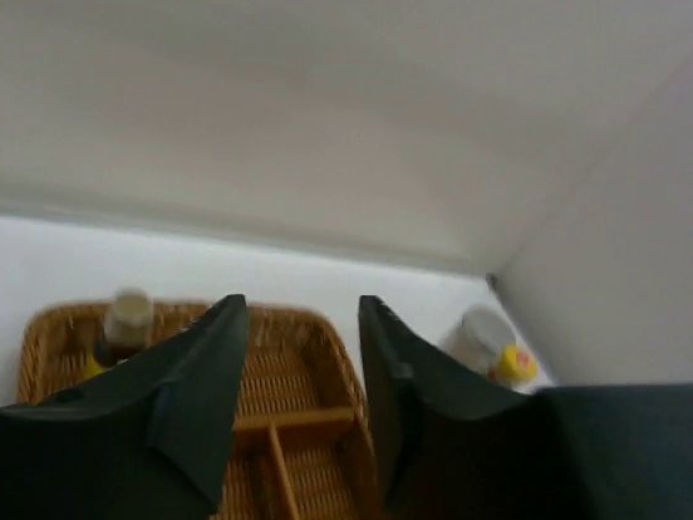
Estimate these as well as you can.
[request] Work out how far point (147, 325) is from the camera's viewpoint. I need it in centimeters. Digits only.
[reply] 32.2
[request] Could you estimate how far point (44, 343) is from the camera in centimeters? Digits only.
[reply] 37.0
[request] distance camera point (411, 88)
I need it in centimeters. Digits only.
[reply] 59.3
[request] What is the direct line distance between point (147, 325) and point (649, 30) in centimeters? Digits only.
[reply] 69.2
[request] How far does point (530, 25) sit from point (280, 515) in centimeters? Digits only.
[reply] 57.7
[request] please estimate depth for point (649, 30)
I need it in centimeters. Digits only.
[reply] 63.5
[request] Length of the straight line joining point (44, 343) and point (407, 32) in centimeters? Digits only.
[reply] 47.0
